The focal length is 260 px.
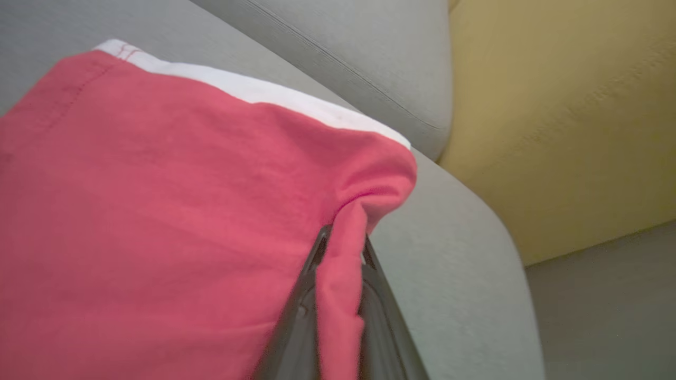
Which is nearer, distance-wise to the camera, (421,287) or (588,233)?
(421,287)

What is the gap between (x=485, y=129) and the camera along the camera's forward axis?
16.78 inches

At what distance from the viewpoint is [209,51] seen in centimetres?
21.6

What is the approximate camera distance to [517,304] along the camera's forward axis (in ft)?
0.958

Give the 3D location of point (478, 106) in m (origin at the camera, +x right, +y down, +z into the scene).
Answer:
(0.254, -0.190, 0.468)

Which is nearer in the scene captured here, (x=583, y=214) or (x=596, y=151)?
(x=596, y=151)

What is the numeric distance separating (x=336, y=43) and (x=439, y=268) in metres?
0.360

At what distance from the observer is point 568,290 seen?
478 millimetres

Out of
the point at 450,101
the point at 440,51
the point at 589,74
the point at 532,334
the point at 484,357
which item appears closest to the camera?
the point at 484,357

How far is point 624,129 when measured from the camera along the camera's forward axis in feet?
0.998

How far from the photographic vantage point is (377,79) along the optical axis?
0.412 meters

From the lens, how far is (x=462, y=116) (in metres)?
0.494

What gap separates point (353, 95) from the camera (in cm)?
40.3

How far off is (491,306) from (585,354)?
34.3 cm

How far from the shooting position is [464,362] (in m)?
0.197

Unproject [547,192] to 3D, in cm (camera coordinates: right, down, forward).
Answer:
(32.6, -2.9, 39.8)

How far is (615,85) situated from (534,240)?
28.4 cm

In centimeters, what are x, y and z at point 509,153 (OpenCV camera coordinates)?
(25.9, -8.7, 38.9)

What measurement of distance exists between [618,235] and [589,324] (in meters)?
0.162

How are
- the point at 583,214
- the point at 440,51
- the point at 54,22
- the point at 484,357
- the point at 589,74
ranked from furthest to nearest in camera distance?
the point at 440,51 > the point at 583,214 > the point at 589,74 > the point at 484,357 > the point at 54,22

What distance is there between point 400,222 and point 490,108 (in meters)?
0.339

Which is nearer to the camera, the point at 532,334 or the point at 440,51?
the point at 532,334

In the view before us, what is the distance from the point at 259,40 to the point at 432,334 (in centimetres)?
42.2
